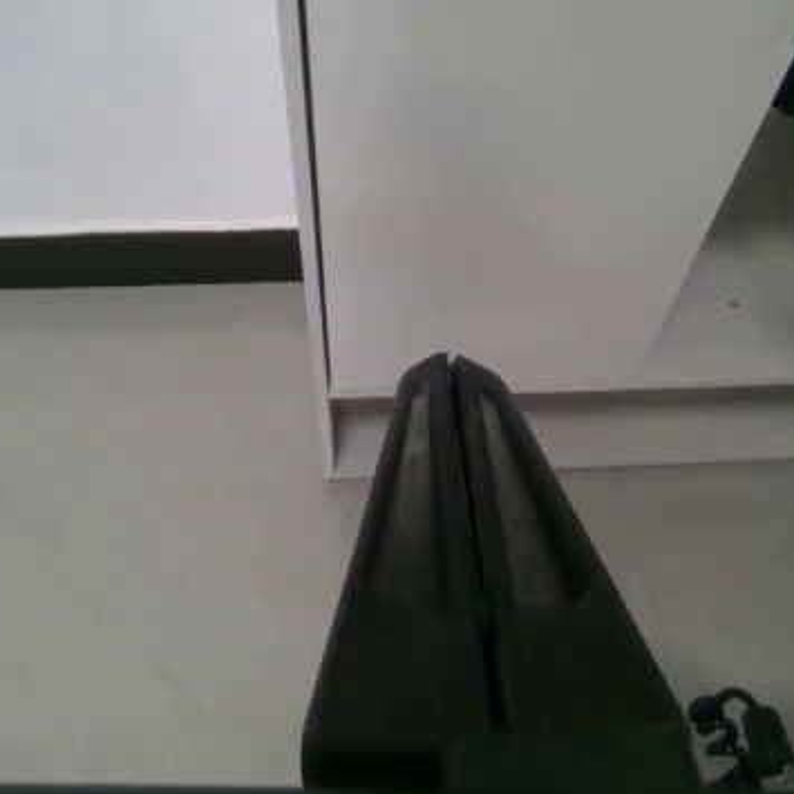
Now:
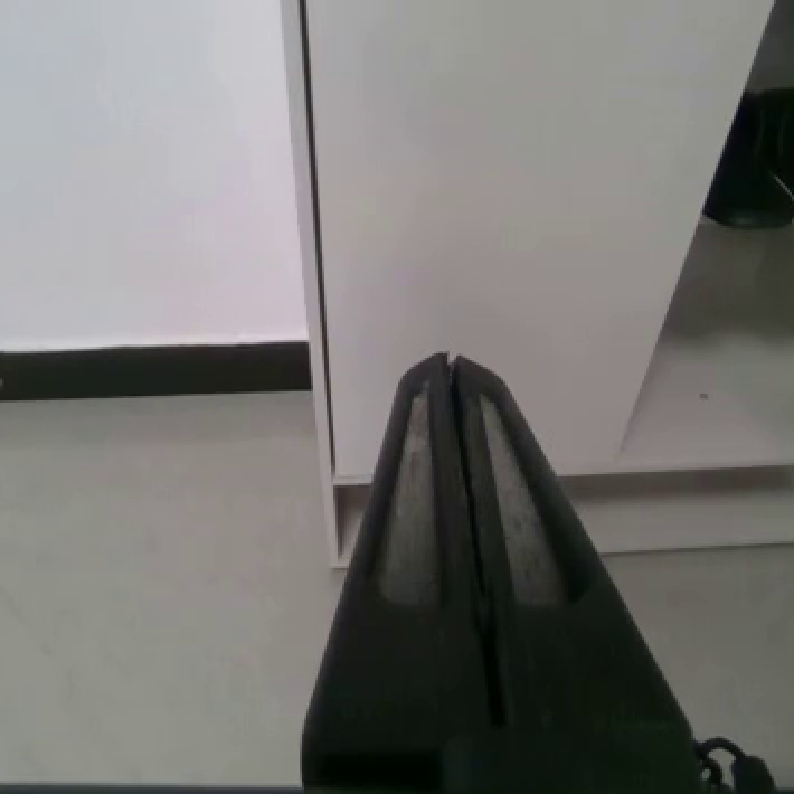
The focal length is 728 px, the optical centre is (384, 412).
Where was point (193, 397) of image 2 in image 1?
[178, 288]
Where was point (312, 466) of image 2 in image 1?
[306, 370]
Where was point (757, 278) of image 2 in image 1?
out of view
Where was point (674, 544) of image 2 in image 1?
[687, 458]
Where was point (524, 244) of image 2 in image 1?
[558, 139]
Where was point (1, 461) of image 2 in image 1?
out of view
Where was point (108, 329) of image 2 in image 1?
[80, 213]
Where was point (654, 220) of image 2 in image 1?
[714, 112]
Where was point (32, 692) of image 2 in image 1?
[19, 604]
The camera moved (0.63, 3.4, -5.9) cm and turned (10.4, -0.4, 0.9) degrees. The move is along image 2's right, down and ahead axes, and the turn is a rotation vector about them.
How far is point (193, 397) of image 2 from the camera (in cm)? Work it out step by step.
Same point in image 1: (178, 288)
Lens distortion: small
With the camera's turn undone = (178, 288) rotated by (-10.4, 0.4, -0.9) degrees = (185, 425)
Shift in y = 425 - 397 = 28 px
Pixels from centre = 425 - 412 = 13 px
Depth = (focal length * move down - pixels from centre * move ahead) / shift = (728 * 3.4 - 13 * (-5.9)) / 28 = (2475.2 - (-76.7)) / 28 = 2551.9 / 28 = 91.1 cm
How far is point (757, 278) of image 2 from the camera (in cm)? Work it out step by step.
Same point in image 1: out of view, so can't triangulate
Depth: about 85.5 cm
